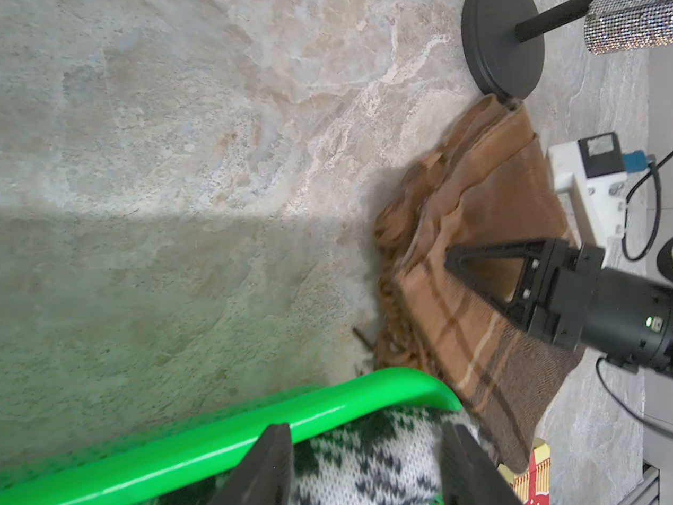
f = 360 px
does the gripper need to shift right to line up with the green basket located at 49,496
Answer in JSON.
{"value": false}
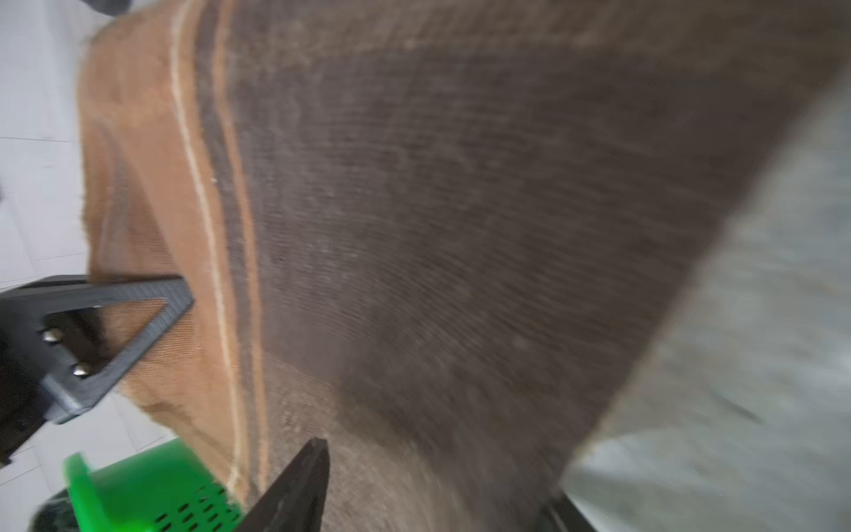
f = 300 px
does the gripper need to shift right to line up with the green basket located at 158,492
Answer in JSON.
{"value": false}
